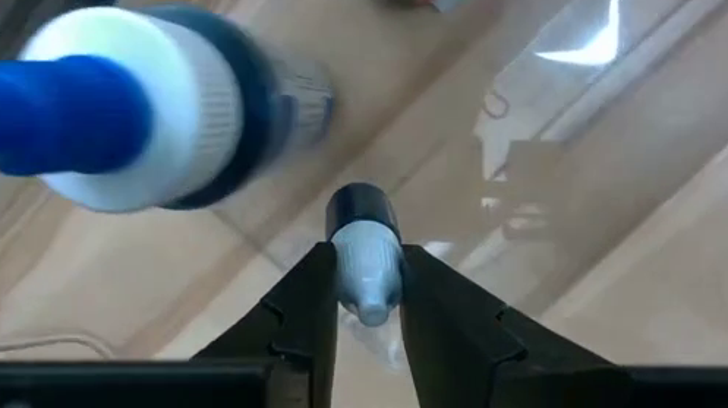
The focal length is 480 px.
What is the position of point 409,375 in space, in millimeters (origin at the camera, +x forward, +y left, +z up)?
(170, -16, -60)

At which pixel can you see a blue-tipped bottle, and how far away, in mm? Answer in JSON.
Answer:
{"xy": [95, 103], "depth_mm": 48}

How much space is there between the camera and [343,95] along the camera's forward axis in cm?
15.1

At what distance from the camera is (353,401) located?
174 mm

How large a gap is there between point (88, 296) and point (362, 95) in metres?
0.13

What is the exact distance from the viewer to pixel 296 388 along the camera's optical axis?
41 millimetres

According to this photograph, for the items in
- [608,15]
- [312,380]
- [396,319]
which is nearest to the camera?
[312,380]

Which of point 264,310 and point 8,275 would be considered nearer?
point 264,310

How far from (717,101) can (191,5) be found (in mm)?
163

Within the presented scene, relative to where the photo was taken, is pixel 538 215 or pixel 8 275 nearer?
pixel 538 215

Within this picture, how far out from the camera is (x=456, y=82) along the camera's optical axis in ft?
0.48

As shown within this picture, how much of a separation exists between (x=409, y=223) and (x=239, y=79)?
0.10 meters

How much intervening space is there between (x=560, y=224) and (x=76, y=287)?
0.17 m

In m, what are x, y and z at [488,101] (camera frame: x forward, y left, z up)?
(0.148, -0.038, 0.032)

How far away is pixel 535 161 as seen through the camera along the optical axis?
15.1 cm

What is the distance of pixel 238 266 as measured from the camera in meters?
0.17

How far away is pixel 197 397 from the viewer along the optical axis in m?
0.04

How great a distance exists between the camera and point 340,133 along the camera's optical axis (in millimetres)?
154

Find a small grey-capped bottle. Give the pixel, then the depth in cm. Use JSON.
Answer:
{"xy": [364, 253], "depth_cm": 10.3}
